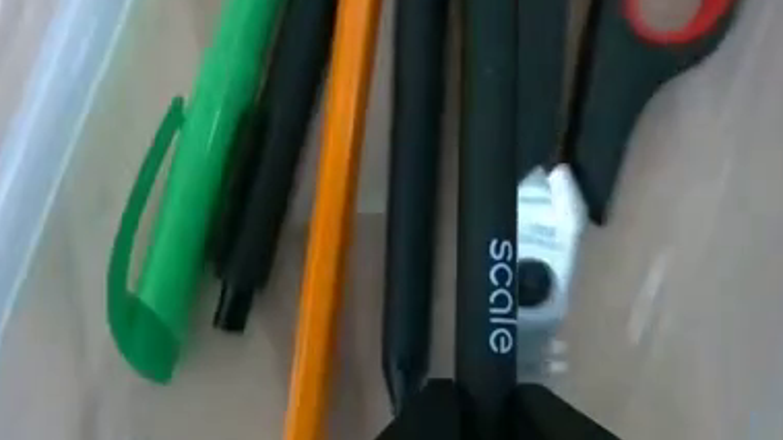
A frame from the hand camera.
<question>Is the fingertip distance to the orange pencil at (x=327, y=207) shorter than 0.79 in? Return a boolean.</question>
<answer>False</answer>
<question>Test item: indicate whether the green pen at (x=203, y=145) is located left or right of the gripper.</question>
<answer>The green pen at (x=203, y=145) is positioned to the gripper's left.</answer>
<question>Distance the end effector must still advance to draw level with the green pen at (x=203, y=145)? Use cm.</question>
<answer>The forward offset of the green pen at (x=203, y=145) from the gripper's fingertips along the gripper's pointing direction is 3.5 cm.</answer>
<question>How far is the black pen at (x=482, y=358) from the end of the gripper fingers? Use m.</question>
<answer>Measured from the fingertips, the black pen at (x=482, y=358) is 0.012 m away.</answer>
